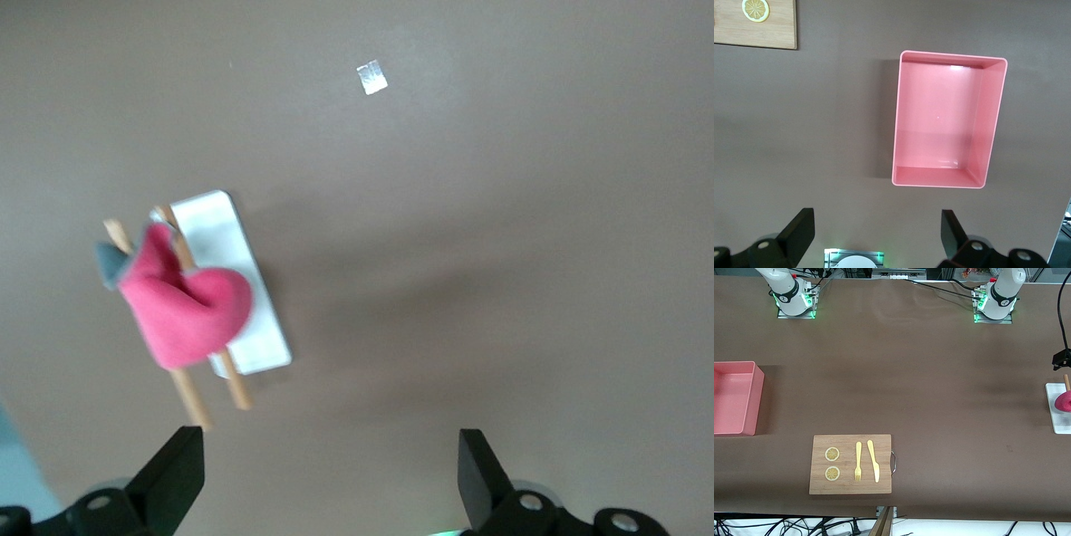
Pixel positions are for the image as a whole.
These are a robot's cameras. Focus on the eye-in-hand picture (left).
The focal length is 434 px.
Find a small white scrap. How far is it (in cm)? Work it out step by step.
Position in the image: (372, 76)
Endpoints: (366, 63), (378, 91)
Apparent size = sqrt((378 - 366)^2 + (91 - 63)^2) = 30 px
True size: about 3.2 cm
Distance from the camera = focal length * true size / apparent size = 434 * 3.2 / 30 = 46.3 cm
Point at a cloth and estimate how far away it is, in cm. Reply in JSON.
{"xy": [182, 309], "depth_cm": 42.2}
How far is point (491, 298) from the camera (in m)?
0.532
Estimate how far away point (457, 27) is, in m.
0.452
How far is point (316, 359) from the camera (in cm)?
58.1
